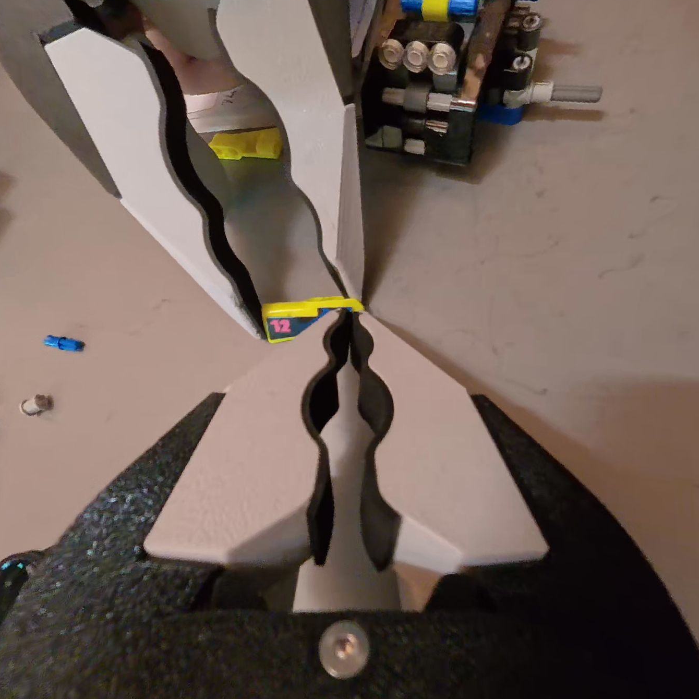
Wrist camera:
- From where this photo was taken, how far away is the spot at pixel (425,579)?
- ~2.7 inches
- How far off is the spot at pixel (135,80) from whoever took this picture?
- ~4.6 inches
- i need the depth for the spot at pixel (341,304)
- ~6.0 inches
- I need the actual distance from the spot at pixel (341,304) to the spot at pixel (698,342), not the on-screen one.
- ~4.5 inches
- Depth-wise, which is further back, the spot at pixel (346,44) or the spot at pixel (491,295)?
- The spot at pixel (491,295)
